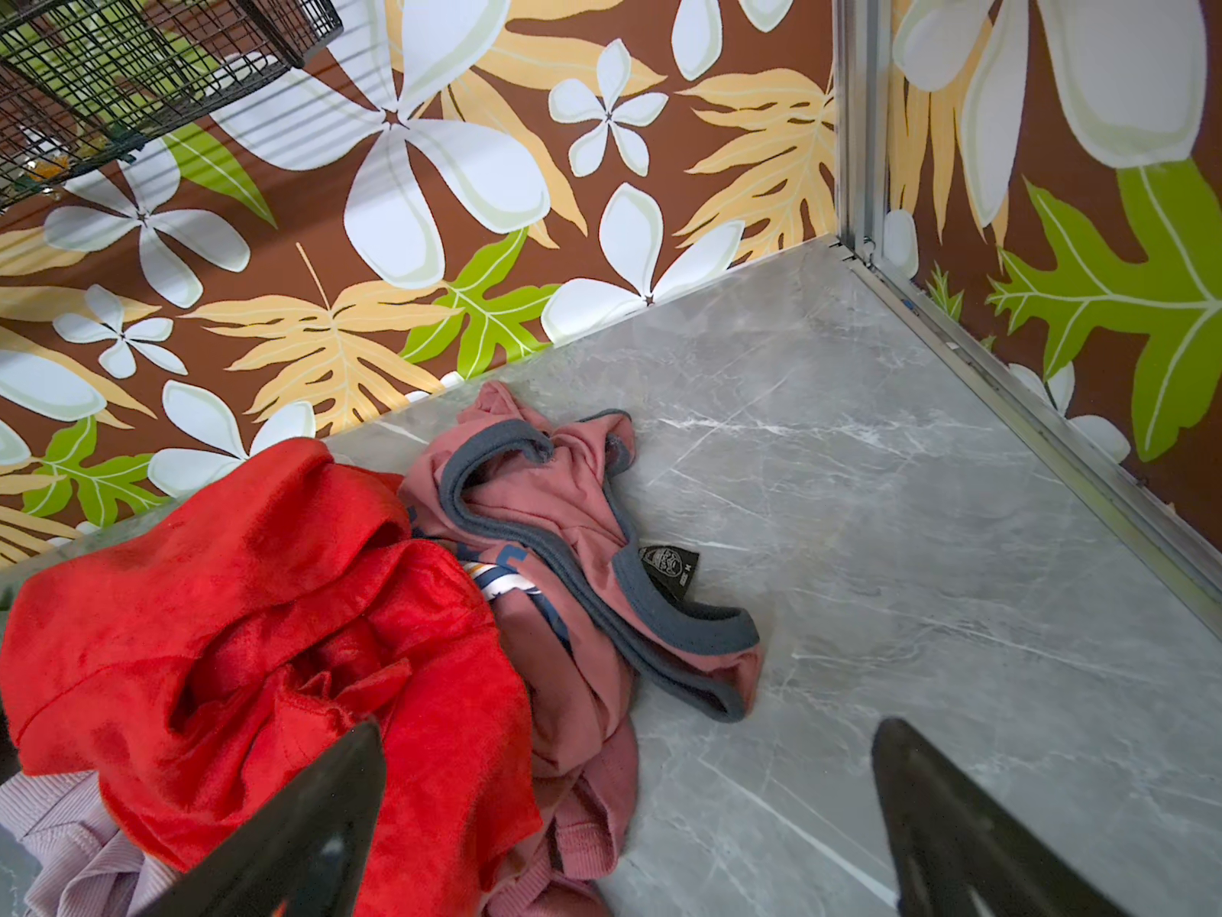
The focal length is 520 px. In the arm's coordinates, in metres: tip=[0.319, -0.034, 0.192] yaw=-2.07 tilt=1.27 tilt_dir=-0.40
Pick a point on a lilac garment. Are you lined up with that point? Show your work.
Lilac garment: pixel (98, 876)
Spot straight below the gripper: (759, 895)
Error right in the image ≈ -0.288 m
Error up in the image ≈ 0.013 m
Image right, in the arm's axes = (cos(yaw), sin(yaw)) = (cos(-2.07), sin(-2.07)) = (-0.479, -0.878)
Image up, in the arm's axes = (-sin(yaw), cos(yaw)) = (0.878, -0.479)
Move = error right · image right + error up · image up = -0.288 · (-0.479, -0.878) + 0.013 · (0.878, -0.479) = (0.149, 0.247) m
New position = tip + move = (0.319, -0.034) + (0.149, 0.247) = (0.468, 0.213) m
Length of the move = √(0.149² + 0.247²) = 0.288 m
Lined up (within 0.02 m)? 0.288 ≥ 0.02, so no
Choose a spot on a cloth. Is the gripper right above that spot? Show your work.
Cloth: pixel (205, 647)
Spot straight below the gripper: (759, 895)
Error right in the image ≈ -0.179 m
Error up in the image ≈ 0.063 m
Image right, in the arm's axes = (cos(yaw), sin(yaw)) = (cos(-2.07), sin(-2.07)) = (-0.479, -0.878)
Image up, in the arm's axes = (-sin(yaw), cos(yaw)) = (0.878, -0.479)
Move = error right · image right + error up · image up = -0.179 · (-0.479, -0.878) + 0.063 · (0.878, -0.479) = (0.141, 0.127) m
New position = tip + move = (0.319, -0.034) + (0.141, 0.127) = (0.460, 0.093) m
Length of the move = √(0.141² + 0.127²) = 0.190 m
Lined up (within 0.02 m)? 0.190 ≥ 0.02, so no
